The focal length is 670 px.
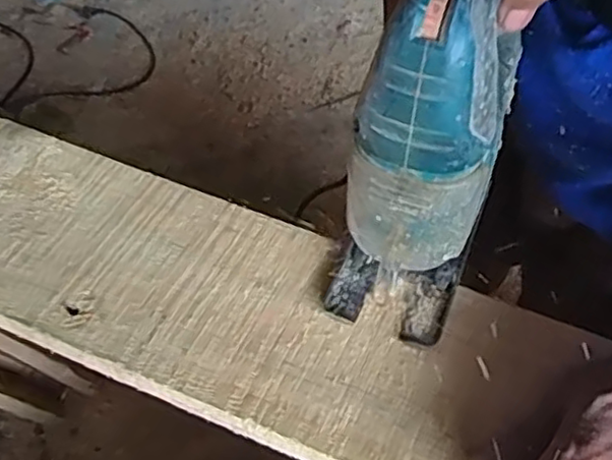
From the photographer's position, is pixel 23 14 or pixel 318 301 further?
pixel 23 14

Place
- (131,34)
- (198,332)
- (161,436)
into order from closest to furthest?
(198,332), (161,436), (131,34)

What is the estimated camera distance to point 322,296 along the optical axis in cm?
39.3

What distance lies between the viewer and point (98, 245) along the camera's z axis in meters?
0.418

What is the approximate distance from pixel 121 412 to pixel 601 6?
42.69 inches

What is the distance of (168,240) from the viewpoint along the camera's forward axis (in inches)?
16.60

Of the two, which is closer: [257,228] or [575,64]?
[575,64]

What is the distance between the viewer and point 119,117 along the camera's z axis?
166.0 centimetres

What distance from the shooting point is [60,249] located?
41.7cm

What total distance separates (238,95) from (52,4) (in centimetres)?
68.5

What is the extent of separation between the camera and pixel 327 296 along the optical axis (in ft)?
1.279

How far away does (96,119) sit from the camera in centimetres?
165.8

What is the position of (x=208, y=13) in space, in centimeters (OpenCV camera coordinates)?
(-27.4, -61.4, 191.7)

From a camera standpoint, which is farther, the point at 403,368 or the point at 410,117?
the point at 403,368

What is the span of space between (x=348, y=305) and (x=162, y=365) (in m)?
0.109

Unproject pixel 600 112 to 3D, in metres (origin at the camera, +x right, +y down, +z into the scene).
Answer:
(0.171, -0.068, 0.379)

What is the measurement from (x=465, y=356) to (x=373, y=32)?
161.3cm

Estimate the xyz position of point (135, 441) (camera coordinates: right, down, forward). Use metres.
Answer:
(-0.297, 0.369, 1.184)

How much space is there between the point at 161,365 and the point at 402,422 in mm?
133

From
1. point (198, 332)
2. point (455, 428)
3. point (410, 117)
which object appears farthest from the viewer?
point (198, 332)

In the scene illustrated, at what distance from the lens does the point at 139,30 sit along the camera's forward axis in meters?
1.874

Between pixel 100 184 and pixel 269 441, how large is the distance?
0.678 ft

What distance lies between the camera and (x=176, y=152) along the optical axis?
5.226ft
